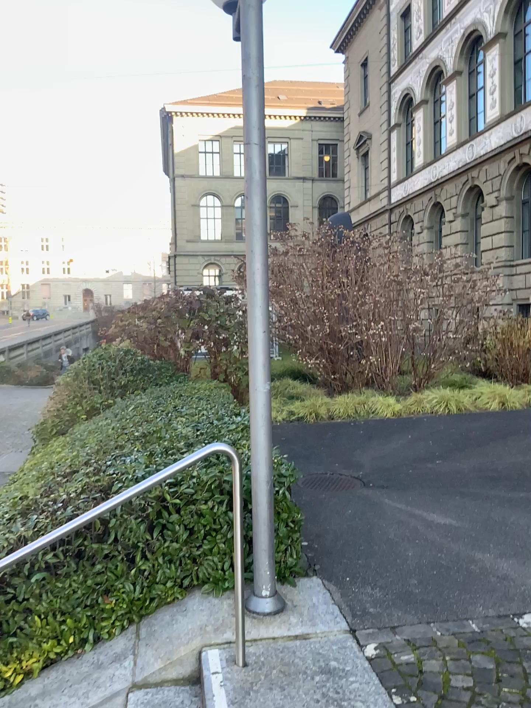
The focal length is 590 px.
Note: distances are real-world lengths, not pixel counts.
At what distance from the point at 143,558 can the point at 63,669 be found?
671 mm

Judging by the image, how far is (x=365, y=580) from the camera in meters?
3.35

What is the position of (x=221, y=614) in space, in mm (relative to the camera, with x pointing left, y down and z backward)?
(217, 1346, -2982)

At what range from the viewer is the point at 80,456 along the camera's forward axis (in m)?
4.64

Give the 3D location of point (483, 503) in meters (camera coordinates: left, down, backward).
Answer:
(-1.73, 1.24, -4.67)

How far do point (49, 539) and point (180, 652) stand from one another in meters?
0.86

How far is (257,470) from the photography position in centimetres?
302

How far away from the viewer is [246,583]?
10.7 feet

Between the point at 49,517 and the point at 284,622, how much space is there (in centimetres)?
165

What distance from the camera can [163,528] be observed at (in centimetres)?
348

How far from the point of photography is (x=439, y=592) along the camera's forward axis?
3.16m

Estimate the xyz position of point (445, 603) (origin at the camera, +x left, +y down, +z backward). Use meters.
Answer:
(-0.93, 1.32, -3.04)

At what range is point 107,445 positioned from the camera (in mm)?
4648

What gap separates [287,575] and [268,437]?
88 centimetres

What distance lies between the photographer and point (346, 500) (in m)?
4.91

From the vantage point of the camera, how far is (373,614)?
2959mm
